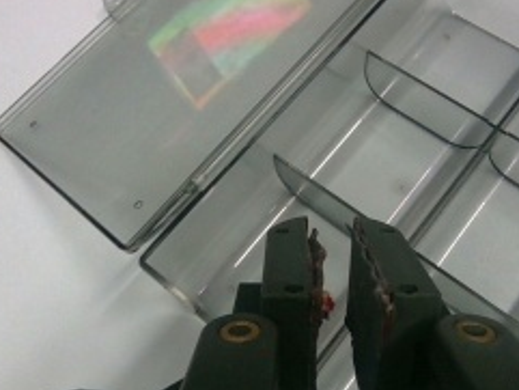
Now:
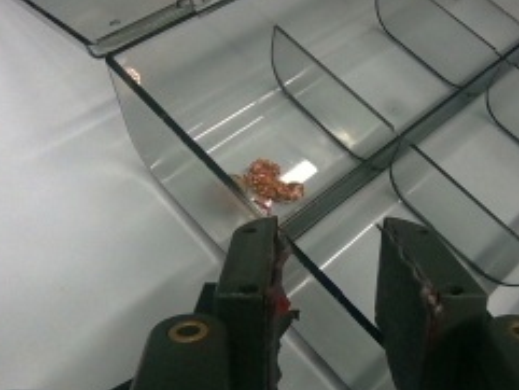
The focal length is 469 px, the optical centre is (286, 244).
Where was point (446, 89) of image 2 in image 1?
[450, 150]
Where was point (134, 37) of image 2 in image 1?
[155, 235]
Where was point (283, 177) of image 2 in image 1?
hidden
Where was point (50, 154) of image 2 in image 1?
[114, 304]
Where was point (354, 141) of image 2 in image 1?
hidden
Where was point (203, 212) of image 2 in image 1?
hidden
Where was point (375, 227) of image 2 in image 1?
hidden
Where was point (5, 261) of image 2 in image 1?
out of view
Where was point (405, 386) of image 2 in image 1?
on the gripper
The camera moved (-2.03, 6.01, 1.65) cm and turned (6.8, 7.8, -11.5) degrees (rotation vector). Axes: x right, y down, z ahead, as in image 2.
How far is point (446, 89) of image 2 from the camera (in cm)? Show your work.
Same point in image 1: (450, 150)
Lens distortion: small
Without the rotation = (450, 150) rotated by (-6.8, -7.8, 11.5) degrees = (389, 235)
Parallax in y = 235 - 89 = 146 px
Pixels from centre = 235 - 244 = -9 px
Depth = (focal length · move down - pixels from centre · move ahead) / parallax = (469 · 6.01 - (-9) · 1.65) / 146 = (2818.69 - (-14.85)) / 146 = 2833.54 / 146 = 19.4 cm
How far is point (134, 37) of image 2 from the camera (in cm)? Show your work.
Same point in image 1: (155, 235)
Lens distortion: small
Without the rotation = (155, 235) rotated by (-6.8, -7.8, 11.5) degrees = (82, 257)
Parallax in y = 257 - 37 = 220 px
Pixels from centre = 257 - 244 = 13 px
Depth = (focal length · move down - pixels from centre · move ahead) / parallax = (469 · 6.01 - 13 · 1.65) / 220 = (2818.69 - 21.45) / 220 = 2797.24 / 220 = 12.7 cm
